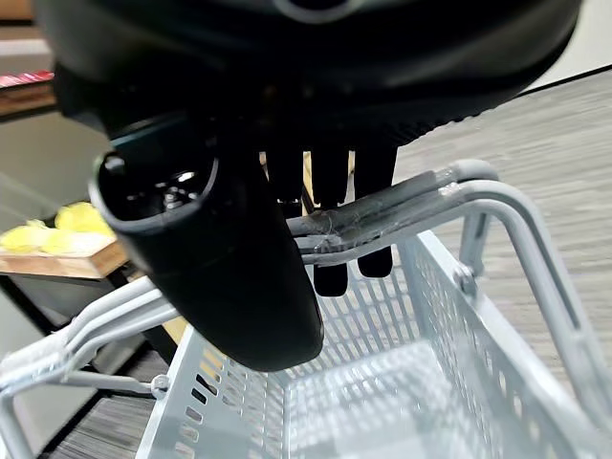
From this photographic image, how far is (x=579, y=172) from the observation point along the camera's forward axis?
1.265 meters

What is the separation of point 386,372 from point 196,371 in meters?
0.234

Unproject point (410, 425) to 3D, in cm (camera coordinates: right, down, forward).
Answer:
(12.1, 21.4, 32.9)

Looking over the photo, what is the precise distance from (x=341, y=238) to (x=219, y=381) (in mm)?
260

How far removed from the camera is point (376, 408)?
349 mm

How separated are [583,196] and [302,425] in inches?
54.91

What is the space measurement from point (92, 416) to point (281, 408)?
4.087ft

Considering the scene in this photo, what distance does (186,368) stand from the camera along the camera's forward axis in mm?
260

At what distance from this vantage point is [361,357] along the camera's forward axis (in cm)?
39.1

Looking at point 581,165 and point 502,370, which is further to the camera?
point 581,165

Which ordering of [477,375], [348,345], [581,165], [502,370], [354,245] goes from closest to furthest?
[354,245], [502,370], [477,375], [348,345], [581,165]

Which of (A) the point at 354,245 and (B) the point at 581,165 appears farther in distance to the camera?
(B) the point at 581,165

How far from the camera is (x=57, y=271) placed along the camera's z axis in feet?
2.465

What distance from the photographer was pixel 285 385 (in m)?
0.404

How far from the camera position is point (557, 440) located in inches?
4.64

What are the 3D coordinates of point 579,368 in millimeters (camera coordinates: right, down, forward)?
(102, 48, 105)

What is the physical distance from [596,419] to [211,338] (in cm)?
14.5

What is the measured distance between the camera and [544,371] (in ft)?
0.442

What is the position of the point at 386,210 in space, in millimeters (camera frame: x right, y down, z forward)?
(27, -9, 96)

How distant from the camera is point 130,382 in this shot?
0.724ft

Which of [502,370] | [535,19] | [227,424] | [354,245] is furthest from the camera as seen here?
[227,424]

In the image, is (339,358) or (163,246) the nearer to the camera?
(163,246)
